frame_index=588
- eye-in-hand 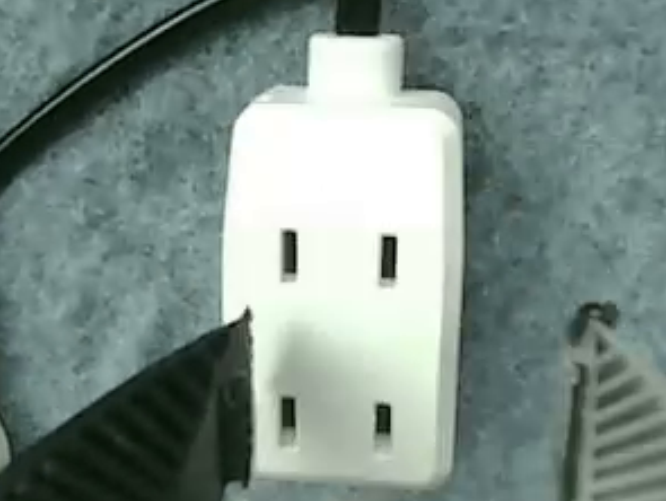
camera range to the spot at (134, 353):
6 inches
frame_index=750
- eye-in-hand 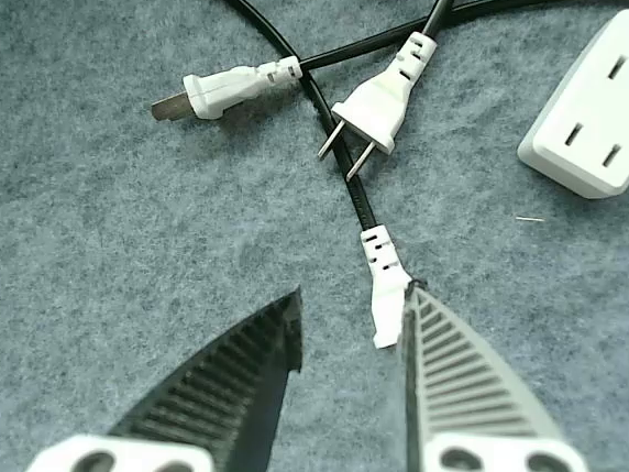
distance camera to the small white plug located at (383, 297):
6 inches
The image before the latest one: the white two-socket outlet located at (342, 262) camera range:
5 inches
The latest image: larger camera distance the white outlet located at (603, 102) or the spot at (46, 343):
The spot at (46, 343)
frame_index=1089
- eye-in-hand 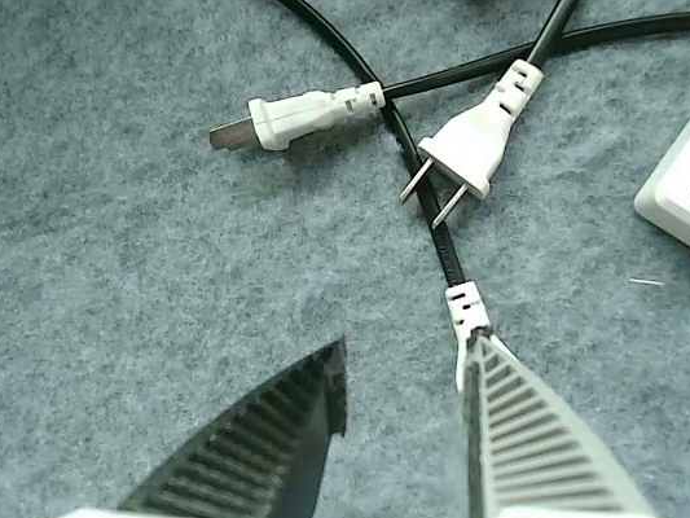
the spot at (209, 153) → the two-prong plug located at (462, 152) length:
3 inches
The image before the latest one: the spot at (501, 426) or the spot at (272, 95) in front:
The spot at (501, 426)
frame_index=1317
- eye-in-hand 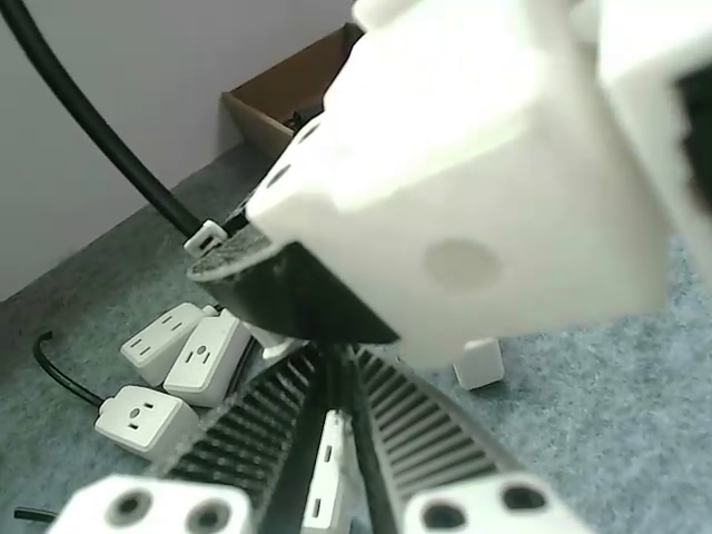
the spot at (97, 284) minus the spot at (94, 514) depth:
13 inches
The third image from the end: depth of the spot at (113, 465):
3 inches
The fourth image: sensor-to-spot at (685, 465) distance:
7 inches
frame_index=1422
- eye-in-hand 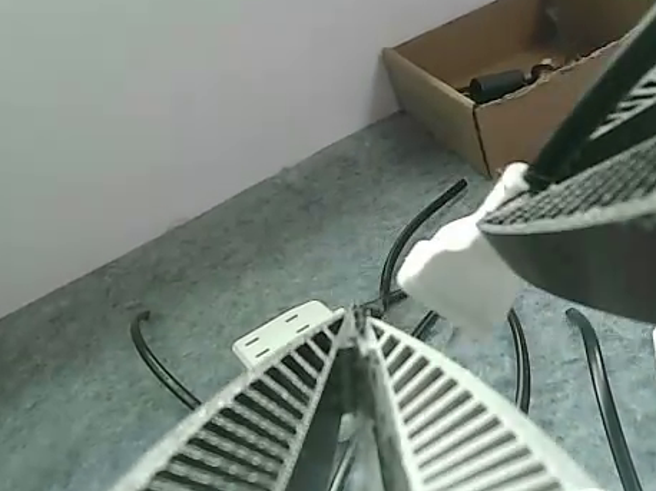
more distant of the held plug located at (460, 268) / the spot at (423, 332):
The spot at (423, 332)
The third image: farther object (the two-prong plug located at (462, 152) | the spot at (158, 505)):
The two-prong plug located at (462, 152)
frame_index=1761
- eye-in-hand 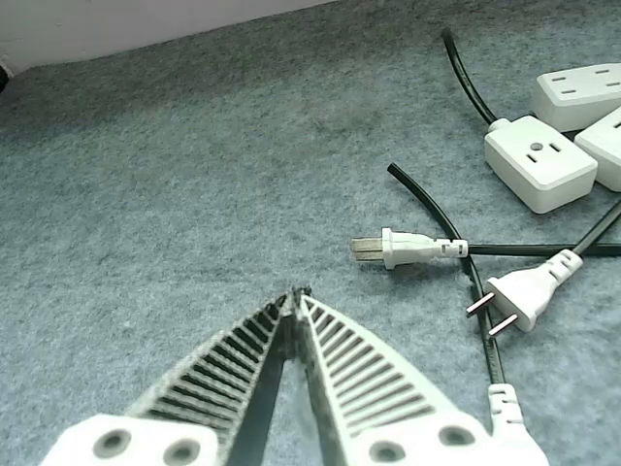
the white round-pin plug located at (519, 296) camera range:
7 inches
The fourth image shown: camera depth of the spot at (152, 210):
18 inches
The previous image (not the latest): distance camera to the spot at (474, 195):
15 inches
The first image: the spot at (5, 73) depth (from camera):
6 inches
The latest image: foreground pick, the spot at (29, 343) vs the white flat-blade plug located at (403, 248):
The white flat-blade plug located at (403, 248)
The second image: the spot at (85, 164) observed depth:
8 inches
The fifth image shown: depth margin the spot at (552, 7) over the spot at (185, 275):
3 inches
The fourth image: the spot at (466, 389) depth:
9 inches
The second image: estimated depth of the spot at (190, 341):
7 inches
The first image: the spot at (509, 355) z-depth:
6 inches
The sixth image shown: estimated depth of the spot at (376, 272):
9 inches
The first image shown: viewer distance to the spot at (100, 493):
4 inches
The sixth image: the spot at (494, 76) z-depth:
11 inches
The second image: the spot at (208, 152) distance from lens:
7 inches
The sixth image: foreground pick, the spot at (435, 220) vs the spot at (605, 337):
The spot at (605, 337)
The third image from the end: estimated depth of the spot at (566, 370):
9 inches
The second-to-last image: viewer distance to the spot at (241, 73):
18 inches
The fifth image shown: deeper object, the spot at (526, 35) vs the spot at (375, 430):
The spot at (526, 35)
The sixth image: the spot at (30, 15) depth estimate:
18 inches
